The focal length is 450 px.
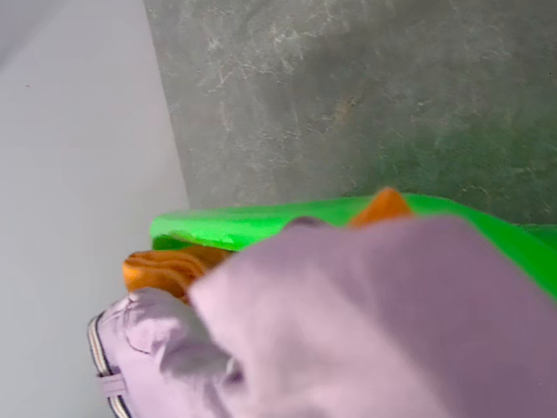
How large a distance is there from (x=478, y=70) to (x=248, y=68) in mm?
225

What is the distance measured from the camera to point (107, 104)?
650 mm

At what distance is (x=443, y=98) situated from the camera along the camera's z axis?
7.47 inches

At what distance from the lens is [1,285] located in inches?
26.16

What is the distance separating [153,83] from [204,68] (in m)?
0.22

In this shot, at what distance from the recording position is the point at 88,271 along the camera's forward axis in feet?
2.30

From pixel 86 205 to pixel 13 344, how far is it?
17.8 cm

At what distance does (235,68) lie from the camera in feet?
1.26

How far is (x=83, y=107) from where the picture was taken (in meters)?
0.65

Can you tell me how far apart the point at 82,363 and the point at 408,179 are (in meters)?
0.63

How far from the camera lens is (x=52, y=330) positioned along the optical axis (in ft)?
2.30

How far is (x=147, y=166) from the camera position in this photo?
68.5 cm

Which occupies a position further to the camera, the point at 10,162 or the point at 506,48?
the point at 10,162

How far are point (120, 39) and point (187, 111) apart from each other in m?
0.17

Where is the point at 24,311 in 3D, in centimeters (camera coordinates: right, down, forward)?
(-29.8, 11.5, 68.3)

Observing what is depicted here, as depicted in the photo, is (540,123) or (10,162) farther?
(10,162)

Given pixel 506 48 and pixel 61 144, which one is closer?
pixel 506 48

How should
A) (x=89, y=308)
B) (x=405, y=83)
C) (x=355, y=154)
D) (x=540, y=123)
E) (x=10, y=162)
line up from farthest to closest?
(x=89, y=308) → (x=10, y=162) → (x=355, y=154) → (x=405, y=83) → (x=540, y=123)

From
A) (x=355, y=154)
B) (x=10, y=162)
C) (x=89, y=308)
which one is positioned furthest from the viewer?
(x=89, y=308)

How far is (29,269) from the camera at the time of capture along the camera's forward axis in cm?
67.2

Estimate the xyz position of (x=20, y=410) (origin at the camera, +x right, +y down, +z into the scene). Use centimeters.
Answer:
(-31.0, 23.6, 71.0)

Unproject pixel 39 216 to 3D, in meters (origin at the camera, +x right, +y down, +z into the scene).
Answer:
(-0.277, 0.004, 0.662)
